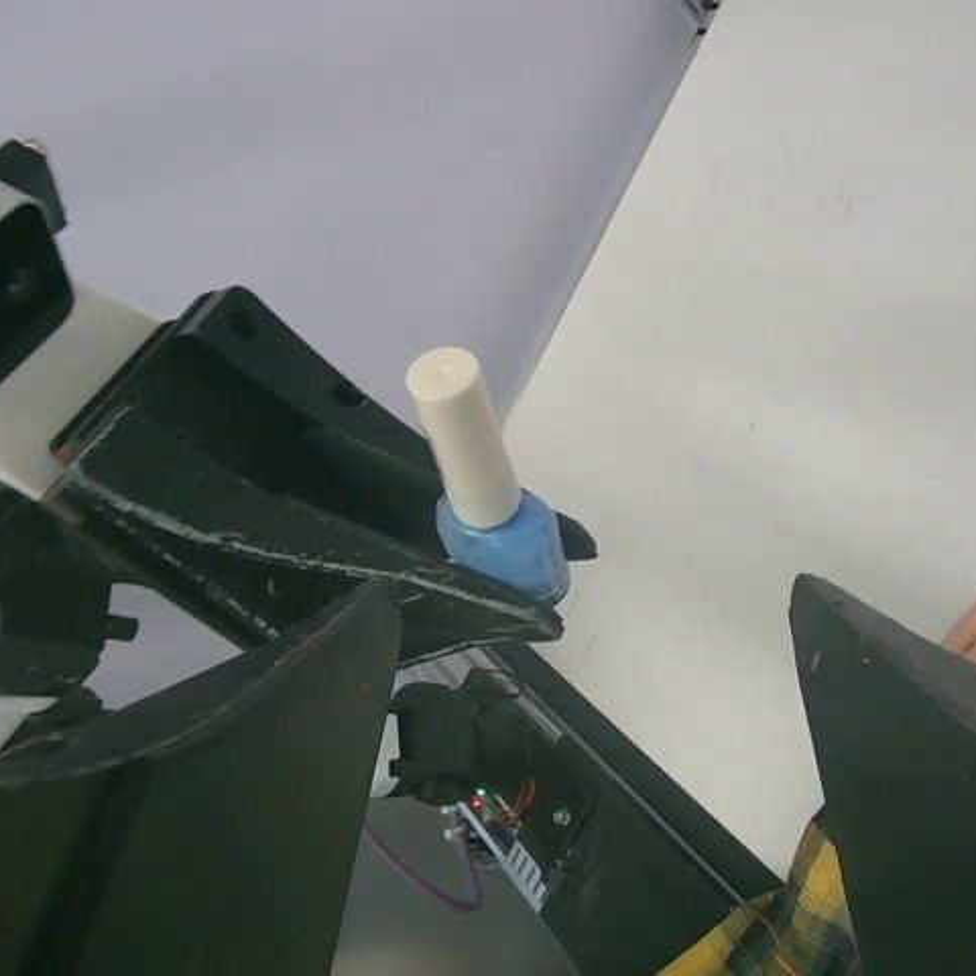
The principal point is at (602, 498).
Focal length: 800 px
1. Suppose the camera sits at the origin with axes x right, y down, z forward. Where, in centimetres, is the small blue bottle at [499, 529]?
(-2.5, 0.7, 19.0)
